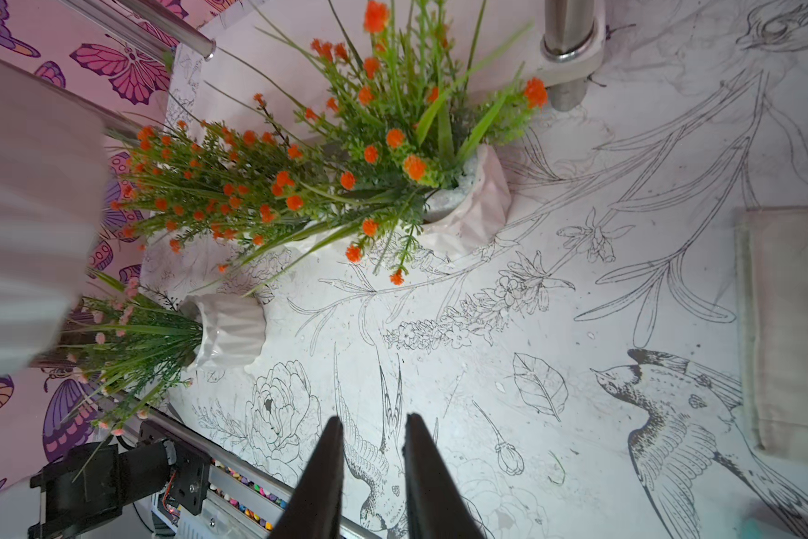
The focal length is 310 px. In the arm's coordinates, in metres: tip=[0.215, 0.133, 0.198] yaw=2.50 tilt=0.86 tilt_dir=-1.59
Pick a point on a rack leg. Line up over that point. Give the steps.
Rack leg: at (564, 34)
Where the gripper would land: (505, 368)
Offset right in the picture ≈ 0.064 m
Offset up in the picture ≈ 0.192 m
Picture right, in the arm's axes = (cos(yaw), sin(yaw)) = (cos(2.50), sin(2.50)) = (-0.801, 0.598)
Picture up, in the arm's axes = (-sin(yaw), cos(yaw)) = (-0.598, -0.801)
Move = offset right × picture right + offset up × picture up = 0.064 × (-0.801, 0.598) + 0.192 × (-0.598, -0.801) = (-0.166, -0.116) m
New position = tip + move = (0.215, 0.133) + (-0.166, -0.116) = (0.049, 0.017) m
Distance to move = √((-0.166)² + (-0.116)²) = 0.203 m
Lined up before the move (within 0.02 m)? 0.203 ≥ 0.02, so no
